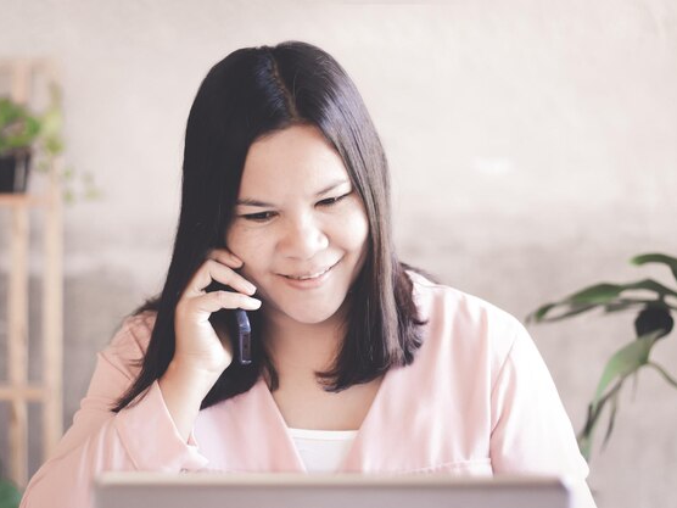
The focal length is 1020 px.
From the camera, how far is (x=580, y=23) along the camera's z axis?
2.90 m

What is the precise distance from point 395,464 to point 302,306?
0.92 ft

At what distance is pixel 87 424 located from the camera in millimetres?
1660

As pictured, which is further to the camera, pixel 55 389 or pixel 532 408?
pixel 55 389

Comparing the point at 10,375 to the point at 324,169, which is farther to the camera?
the point at 10,375

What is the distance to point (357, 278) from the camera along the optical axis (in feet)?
5.35

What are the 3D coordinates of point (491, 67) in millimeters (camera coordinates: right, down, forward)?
(436, -532, 2920)

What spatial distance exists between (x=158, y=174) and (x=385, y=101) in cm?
71

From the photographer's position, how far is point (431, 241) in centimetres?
299

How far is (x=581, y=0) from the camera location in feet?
9.48

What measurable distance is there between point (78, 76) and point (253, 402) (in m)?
1.73

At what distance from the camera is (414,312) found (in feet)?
5.56

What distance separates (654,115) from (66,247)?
1.77 m

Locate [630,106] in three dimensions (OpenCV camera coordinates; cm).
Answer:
(83, -42, 290)

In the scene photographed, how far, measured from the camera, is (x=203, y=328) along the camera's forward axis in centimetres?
161

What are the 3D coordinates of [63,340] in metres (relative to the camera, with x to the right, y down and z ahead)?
(-0.84, 0.27, 3.13)

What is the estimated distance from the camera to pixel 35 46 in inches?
120

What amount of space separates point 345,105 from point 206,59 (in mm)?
1588

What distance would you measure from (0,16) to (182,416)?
6.38 feet

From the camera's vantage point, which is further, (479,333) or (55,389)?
(55,389)

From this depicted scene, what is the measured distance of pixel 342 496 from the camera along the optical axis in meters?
0.81
